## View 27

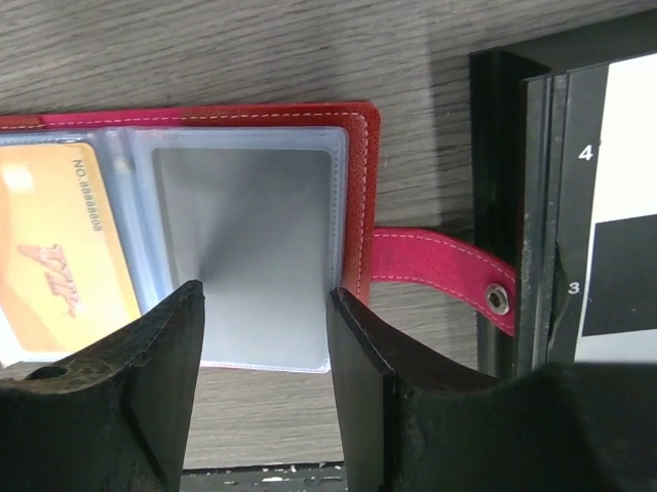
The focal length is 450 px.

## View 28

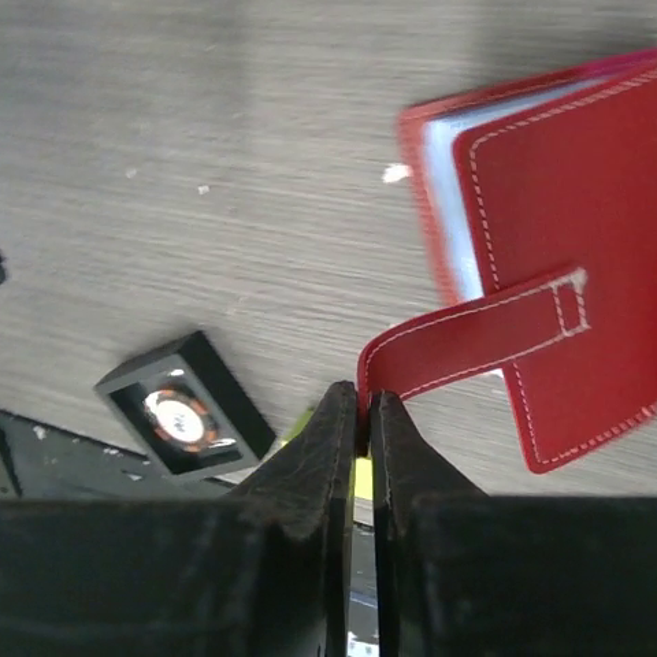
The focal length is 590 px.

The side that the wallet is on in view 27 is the left.
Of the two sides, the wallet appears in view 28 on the right.
